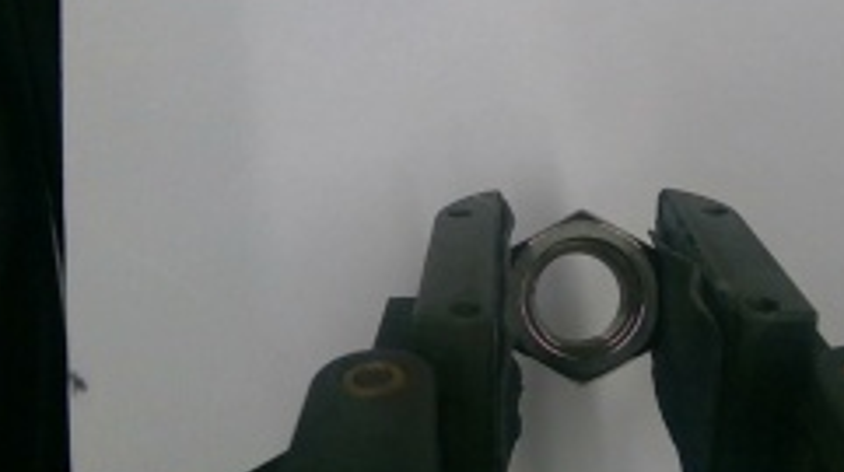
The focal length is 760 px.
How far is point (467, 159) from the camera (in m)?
0.13
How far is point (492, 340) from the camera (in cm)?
7.2
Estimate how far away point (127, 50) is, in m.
0.13
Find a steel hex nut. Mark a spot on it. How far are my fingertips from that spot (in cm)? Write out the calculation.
Where the fingertips would meet: pixel (577, 250), depth ≈ 11.2 cm
Steel hex nut: pixel (583, 358), depth ≈ 9.8 cm
Ahead = object depth - fingertip depth = 9.8 - 11.2 = -1.4 cm
Right of the fingertips ≈ 0.0 cm
Down from the fingertips ≈ 1.3 cm
Total distance = √(ahead² + right² + down²) = √((-1.4)² + 0.0² + 1.3²) = 1.9 cm
